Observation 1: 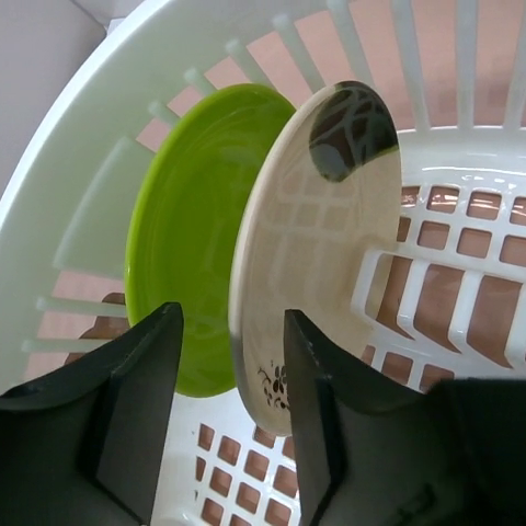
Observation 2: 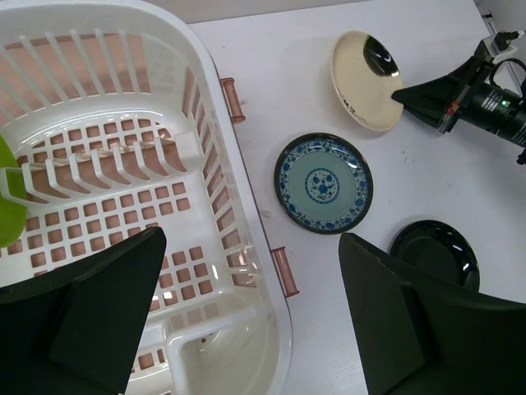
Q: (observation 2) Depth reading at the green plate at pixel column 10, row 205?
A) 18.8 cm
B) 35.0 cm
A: B
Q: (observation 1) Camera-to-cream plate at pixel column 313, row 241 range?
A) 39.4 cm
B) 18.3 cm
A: B
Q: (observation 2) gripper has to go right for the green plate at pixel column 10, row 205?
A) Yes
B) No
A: B
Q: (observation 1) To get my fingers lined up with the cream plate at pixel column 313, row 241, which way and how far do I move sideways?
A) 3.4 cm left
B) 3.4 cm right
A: B
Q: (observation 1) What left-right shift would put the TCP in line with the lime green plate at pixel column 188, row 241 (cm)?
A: 1.9 cm left
